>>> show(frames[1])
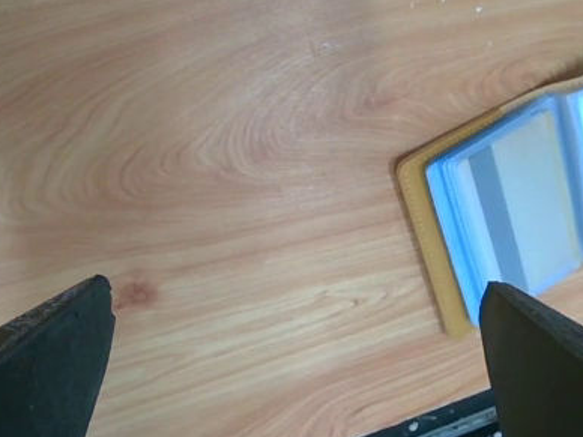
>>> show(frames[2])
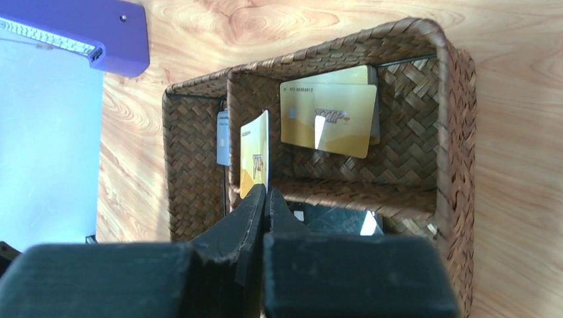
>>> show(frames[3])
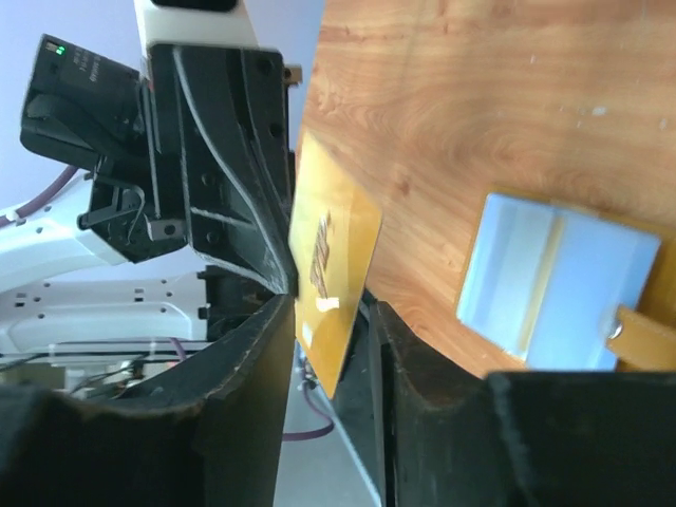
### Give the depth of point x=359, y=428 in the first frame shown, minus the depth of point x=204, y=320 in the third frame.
-0.14 m.

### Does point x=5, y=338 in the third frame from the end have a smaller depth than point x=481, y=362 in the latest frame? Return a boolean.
True

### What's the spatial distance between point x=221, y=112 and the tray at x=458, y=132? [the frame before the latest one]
0.26 m.

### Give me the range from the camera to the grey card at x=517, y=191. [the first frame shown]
0.30 m.

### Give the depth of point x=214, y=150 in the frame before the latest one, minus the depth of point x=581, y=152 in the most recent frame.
0.08 m.

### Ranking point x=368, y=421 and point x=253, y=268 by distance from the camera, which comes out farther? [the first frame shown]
Point x=368, y=421.

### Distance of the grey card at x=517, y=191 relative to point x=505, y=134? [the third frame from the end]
0.03 m.

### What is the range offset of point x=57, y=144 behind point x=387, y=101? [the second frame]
0.43 m.

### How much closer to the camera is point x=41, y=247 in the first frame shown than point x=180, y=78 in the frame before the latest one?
0.17 m.

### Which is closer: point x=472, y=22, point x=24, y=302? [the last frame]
Point x=472, y=22.

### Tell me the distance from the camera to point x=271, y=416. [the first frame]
0.31 m.

